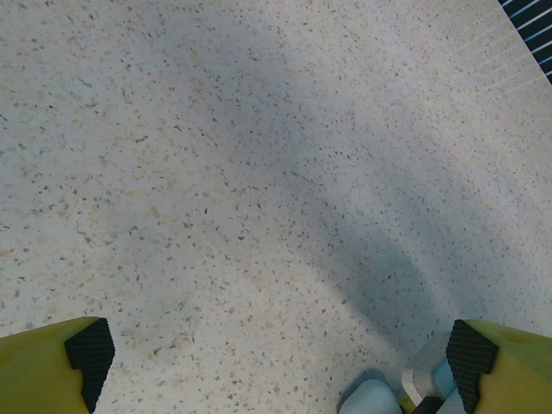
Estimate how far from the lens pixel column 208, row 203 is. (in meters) 0.223 meters
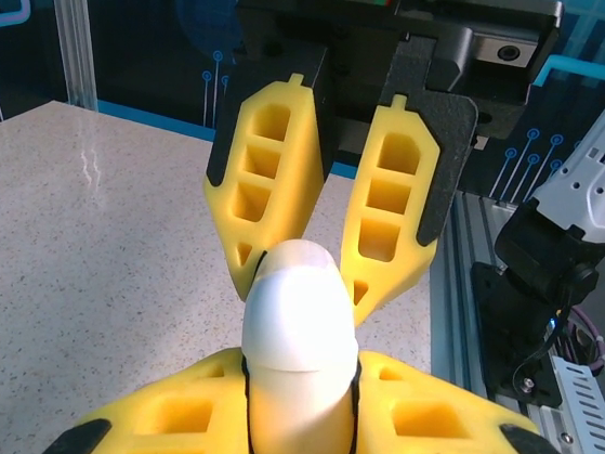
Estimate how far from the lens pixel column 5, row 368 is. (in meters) 0.341 meters
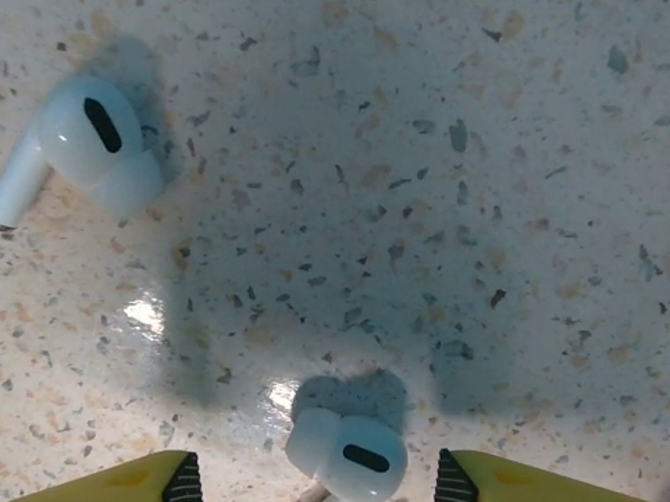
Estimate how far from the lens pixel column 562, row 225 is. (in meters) 0.095 meters
